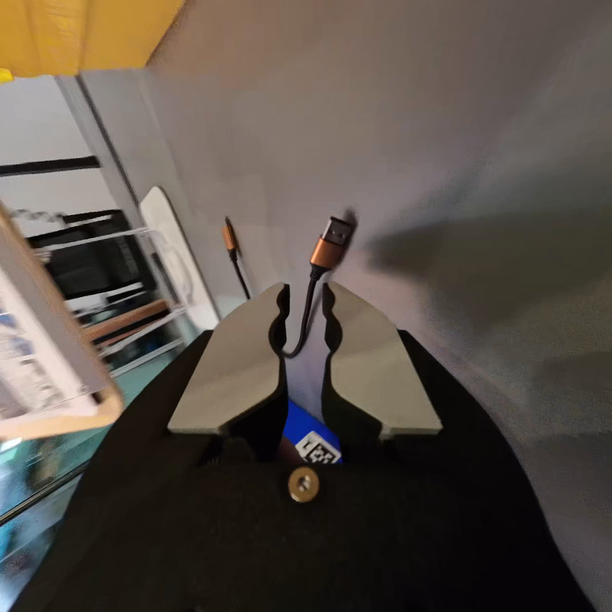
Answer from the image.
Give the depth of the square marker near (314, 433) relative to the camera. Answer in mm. 263 mm
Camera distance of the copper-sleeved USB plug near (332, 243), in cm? 14.2 cm
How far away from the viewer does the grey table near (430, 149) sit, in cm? 9.6 cm
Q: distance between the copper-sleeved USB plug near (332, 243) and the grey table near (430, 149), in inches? 2.4 in
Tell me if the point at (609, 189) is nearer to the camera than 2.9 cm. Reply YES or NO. NO
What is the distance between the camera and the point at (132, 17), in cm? 15.4 cm
